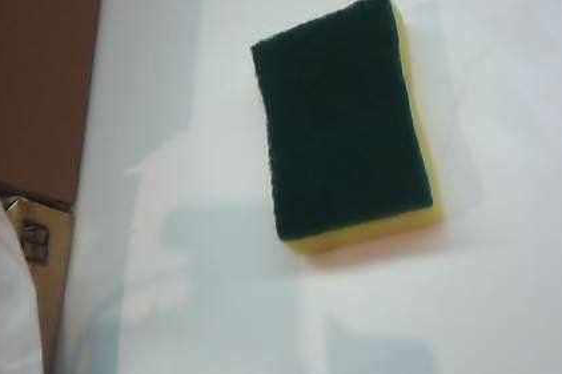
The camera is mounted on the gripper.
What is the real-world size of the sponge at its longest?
roughly 10.7 centimetres
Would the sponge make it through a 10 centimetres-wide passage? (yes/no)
yes
